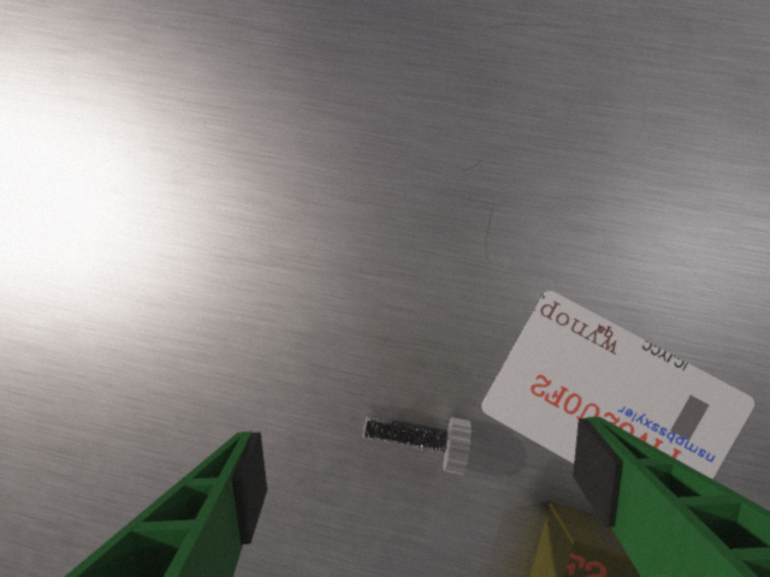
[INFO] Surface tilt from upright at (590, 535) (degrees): 0
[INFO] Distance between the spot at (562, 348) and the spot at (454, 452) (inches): 2.3
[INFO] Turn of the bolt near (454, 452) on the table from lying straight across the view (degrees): 10
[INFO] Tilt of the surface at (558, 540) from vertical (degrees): 0
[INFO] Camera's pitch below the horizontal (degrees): 85
